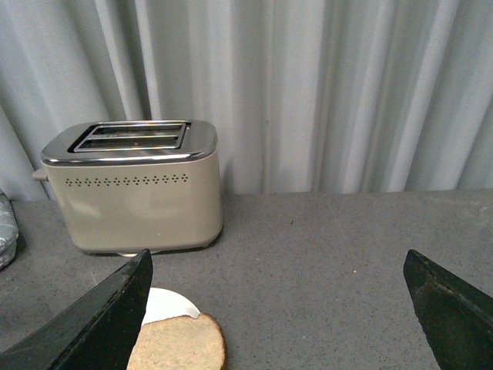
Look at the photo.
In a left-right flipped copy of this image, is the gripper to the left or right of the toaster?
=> left
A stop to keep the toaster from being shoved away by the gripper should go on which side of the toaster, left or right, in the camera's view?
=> left
